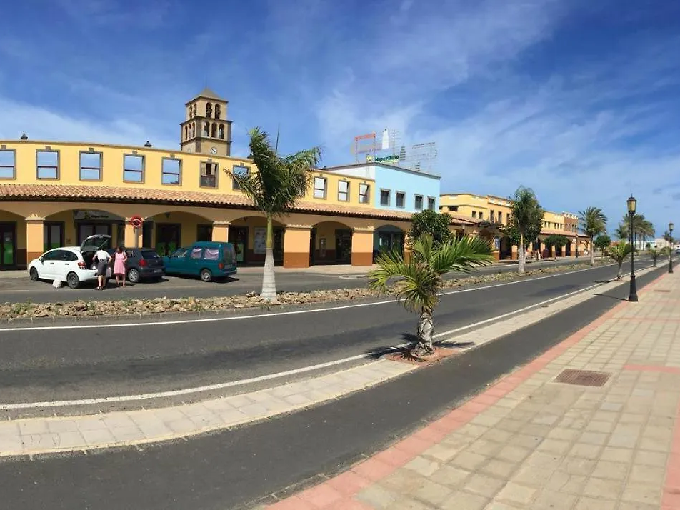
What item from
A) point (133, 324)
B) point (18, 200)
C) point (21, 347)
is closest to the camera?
point (21, 347)

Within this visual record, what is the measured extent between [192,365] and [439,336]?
228 inches

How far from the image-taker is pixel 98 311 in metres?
11.2

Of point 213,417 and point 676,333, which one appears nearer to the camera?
point 213,417

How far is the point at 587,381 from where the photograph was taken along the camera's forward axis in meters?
7.58

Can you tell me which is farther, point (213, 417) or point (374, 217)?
point (374, 217)

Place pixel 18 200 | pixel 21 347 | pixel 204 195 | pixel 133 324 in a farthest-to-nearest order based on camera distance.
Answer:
pixel 204 195, pixel 18 200, pixel 133 324, pixel 21 347

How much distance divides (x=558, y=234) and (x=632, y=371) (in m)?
72.9

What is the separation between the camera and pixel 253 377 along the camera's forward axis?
727 cm

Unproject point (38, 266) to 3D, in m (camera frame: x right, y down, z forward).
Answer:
(-12.45, 0.49, 18.89)

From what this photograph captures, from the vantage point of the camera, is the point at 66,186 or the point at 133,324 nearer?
the point at 133,324

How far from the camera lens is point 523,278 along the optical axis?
30.6 m

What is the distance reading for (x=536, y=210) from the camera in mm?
37153

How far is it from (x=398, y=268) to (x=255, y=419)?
4.07 meters

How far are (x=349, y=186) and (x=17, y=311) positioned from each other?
31751 millimetres

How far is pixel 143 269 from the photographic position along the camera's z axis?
2068cm

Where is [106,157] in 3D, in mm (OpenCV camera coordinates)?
(-13491, -5642, 26746)

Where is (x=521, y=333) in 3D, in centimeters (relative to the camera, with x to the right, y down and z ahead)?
(426, 185, 1185)

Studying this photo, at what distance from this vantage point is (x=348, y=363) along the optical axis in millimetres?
8396

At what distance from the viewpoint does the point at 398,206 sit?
45282 millimetres

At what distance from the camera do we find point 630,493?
4.09 m

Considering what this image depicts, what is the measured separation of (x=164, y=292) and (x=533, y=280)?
21851mm

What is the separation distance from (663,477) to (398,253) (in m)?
5.19
